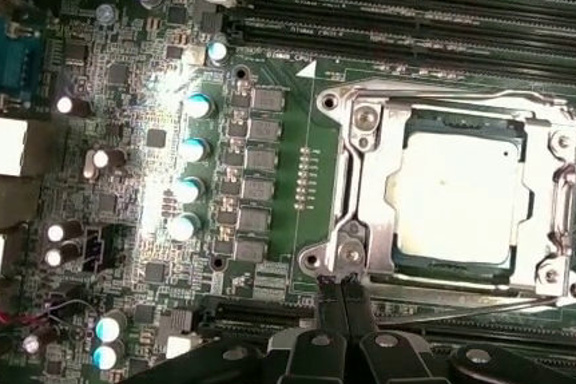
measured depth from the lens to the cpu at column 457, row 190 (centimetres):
18.2
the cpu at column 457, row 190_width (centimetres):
4.9
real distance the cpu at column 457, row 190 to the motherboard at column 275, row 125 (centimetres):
6.6
